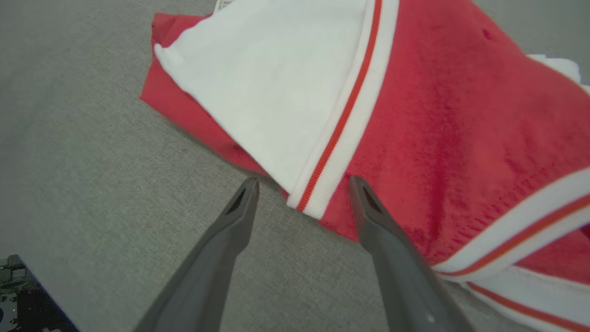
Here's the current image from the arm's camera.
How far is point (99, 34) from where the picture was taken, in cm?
20.1 centimeters
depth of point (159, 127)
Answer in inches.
6.3 inches
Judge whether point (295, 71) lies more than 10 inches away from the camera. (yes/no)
no
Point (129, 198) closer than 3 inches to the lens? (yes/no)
no
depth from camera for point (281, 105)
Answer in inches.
4.7 inches
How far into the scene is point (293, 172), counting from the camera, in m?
0.110 meters
